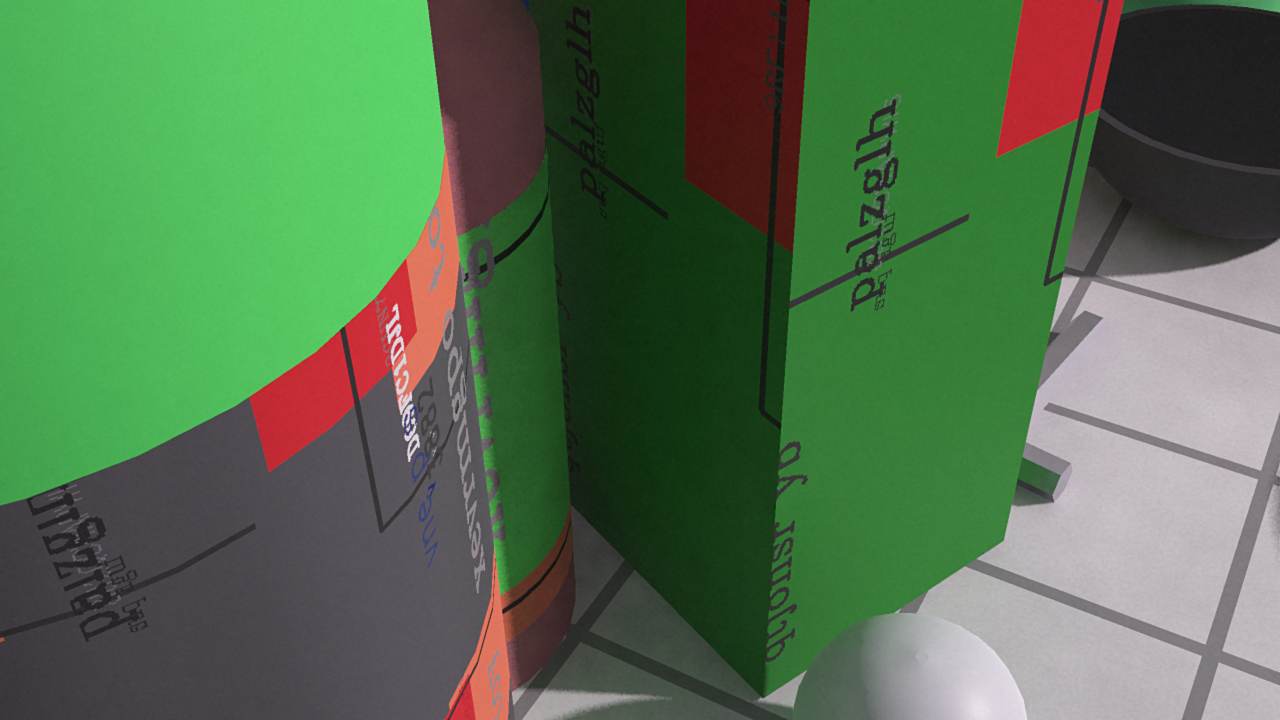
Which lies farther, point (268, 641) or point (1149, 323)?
point (1149, 323)

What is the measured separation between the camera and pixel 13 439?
0.091 metres

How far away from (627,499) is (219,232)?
19.3cm

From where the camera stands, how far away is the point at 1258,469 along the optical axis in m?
0.313

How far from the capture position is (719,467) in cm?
24.3

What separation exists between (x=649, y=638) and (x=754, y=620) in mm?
31

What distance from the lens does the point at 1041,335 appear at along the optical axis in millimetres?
259

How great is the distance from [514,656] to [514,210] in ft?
0.317

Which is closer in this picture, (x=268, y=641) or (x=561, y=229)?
(x=268, y=641)

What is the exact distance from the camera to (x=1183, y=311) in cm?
35.8

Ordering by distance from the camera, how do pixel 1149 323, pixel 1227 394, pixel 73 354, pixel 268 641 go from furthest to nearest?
pixel 1149 323 → pixel 1227 394 → pixel 268 641 → pixel 73 354

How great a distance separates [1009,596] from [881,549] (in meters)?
0.039

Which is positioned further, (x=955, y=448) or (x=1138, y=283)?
(x=1138, y=283)

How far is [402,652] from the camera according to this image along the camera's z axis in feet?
0.433

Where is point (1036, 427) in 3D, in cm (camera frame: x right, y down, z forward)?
(9.3, 1.6, 32.5)

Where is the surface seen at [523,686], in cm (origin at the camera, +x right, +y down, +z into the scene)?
(-2.3, 6.4, 27.0)

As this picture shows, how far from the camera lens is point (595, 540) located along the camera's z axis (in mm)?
300

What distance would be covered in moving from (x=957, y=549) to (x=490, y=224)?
0.434 ft

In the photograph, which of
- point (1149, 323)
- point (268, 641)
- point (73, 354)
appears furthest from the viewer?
point (1149, 323)

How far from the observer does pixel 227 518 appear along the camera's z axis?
0.105 metres

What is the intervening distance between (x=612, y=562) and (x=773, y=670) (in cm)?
4.7

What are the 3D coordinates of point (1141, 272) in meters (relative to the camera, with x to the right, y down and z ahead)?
(0.134, -0.023, 0.372)

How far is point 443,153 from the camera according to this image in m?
0.126
